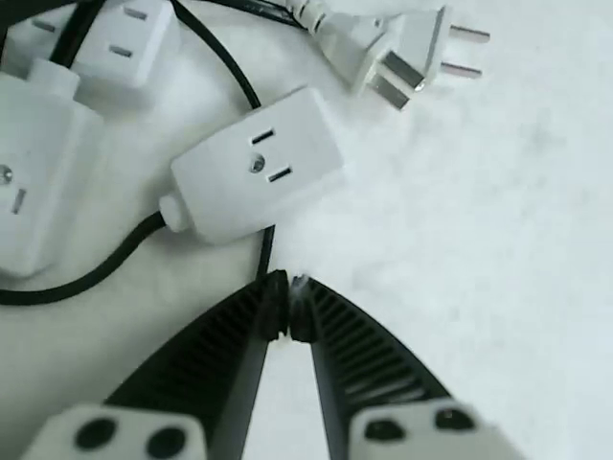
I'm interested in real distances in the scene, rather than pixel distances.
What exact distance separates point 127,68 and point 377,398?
0.107m

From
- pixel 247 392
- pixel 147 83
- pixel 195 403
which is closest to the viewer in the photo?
pixel 195 403

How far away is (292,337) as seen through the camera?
12.5cm

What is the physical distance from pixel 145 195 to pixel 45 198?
1.16 inches

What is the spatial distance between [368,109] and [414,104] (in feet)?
0.056

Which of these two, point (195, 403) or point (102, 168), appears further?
point (102, 168)

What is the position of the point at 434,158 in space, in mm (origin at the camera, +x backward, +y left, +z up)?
(-153, -42, 25)

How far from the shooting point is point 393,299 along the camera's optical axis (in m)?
0.146

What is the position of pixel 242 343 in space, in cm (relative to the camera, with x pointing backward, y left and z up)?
(-9.9, 1.7, -2.6)

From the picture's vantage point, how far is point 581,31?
0.168 meters

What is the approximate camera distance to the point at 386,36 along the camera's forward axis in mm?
141

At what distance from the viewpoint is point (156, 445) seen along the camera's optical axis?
0.226 feet

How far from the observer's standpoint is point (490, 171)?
156mm

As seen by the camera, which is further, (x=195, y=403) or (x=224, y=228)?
(x=224, y=228)

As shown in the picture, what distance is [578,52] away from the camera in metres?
0.167

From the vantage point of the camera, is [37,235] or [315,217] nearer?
[37,235]

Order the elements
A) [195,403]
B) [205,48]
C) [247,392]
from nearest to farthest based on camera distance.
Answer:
[195,403] < [247,392] < [205,48]

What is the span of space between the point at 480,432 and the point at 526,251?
3.91 inches

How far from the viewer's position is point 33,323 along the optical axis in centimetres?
12.8

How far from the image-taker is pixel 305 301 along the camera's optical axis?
121mm

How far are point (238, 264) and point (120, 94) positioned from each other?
61 millimetres

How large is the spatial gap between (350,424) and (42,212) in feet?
0.305

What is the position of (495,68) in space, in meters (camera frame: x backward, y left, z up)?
(-0.160, -0.067, 0.060)
